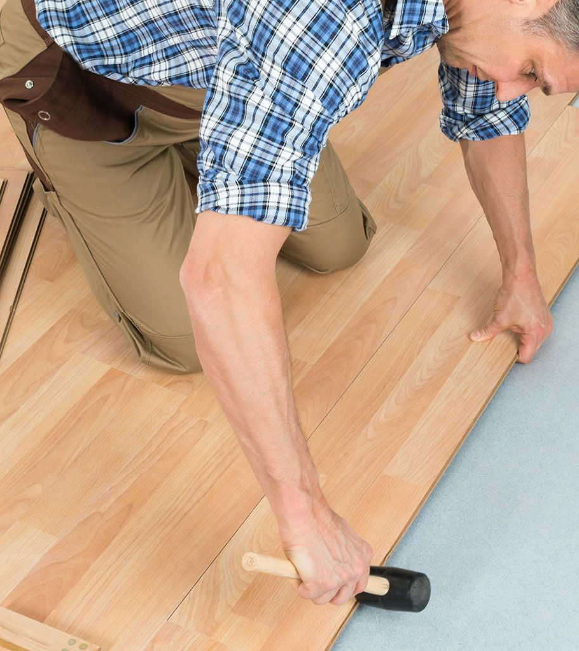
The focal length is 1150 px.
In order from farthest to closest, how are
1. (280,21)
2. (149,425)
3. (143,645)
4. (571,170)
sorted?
(571,170) > (149,425) > (143,645) > (280,21)

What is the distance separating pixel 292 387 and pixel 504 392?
83cm

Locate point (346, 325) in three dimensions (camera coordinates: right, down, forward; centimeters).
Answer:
(12, 0, 249)

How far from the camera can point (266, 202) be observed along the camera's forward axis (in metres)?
1.50

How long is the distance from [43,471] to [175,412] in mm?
283

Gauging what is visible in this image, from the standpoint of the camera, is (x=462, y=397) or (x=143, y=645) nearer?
(x=143, y=645)

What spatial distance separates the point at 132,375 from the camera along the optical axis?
241 cm

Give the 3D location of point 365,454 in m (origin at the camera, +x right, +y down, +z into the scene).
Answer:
(0.15, 0.25, 2.22)

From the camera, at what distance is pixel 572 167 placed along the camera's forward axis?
2.89 m

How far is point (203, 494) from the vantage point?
217cm

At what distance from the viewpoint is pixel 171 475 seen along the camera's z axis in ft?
7.25

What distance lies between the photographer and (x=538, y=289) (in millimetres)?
2396

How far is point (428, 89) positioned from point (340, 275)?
846mm

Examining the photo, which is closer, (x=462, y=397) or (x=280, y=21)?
(x=280, y=21)

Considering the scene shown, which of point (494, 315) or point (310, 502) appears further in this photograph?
point (494, 315)

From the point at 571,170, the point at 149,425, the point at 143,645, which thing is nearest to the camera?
the point at 143,645

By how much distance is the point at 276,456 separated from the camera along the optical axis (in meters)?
1.64

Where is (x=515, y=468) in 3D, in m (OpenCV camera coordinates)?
(0.44, 0.28, 2.22)

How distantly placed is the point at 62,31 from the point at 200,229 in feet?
1.87

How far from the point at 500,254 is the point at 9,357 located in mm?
1053

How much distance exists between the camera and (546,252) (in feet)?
8.67

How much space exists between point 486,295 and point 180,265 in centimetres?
68

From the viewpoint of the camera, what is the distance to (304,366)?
240 centimetres
